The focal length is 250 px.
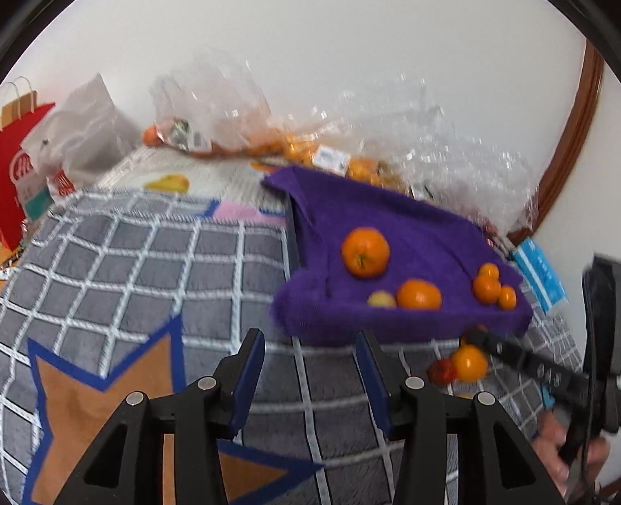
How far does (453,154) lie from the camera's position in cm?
36.5

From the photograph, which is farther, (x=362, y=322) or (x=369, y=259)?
(x=369, y=259)

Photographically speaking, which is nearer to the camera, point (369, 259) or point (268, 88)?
point (369, 259)

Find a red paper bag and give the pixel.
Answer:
[13, 168]

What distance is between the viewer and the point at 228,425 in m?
0.058

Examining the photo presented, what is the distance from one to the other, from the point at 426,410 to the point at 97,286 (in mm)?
211

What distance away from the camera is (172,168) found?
28.3 cm

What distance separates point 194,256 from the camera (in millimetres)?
188

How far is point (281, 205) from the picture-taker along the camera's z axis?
0.284 m

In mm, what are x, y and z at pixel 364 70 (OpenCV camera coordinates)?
(97, -336, 363)

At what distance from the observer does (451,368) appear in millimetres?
157

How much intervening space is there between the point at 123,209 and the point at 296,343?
20.8cm

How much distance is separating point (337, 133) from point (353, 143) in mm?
32

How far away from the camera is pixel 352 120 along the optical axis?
1.226 feet

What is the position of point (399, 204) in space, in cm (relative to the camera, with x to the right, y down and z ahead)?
(12.9, -7.1, 34.2)

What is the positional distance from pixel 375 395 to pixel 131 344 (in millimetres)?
141

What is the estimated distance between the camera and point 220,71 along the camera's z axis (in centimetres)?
21.7

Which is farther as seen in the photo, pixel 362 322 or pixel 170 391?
pixel 362 322
